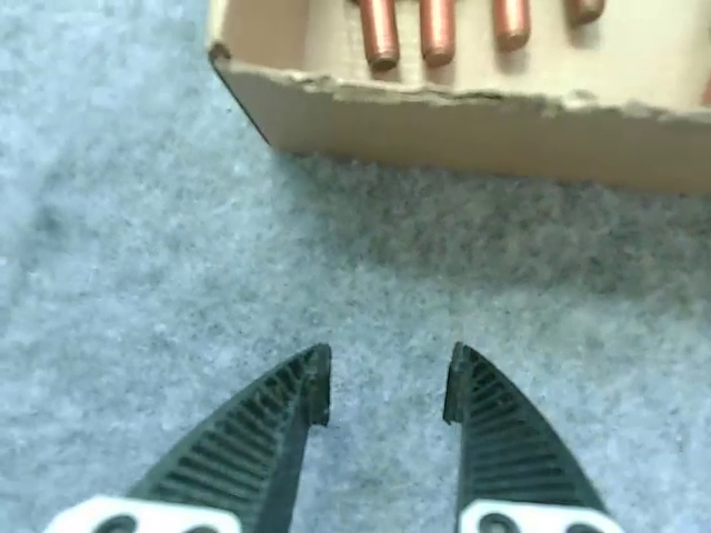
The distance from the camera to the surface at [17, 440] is 13.8 centimetres.
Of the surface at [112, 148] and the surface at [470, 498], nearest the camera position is the surface at [470, 498].
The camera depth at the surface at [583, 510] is 7.7 centimetres.
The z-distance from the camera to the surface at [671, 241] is 13.7 centimetres.
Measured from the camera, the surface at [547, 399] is 13.3 centimetres away.
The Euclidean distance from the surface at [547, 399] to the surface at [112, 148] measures 14.1 centimetres.
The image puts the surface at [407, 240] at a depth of 14.0 centimetres.
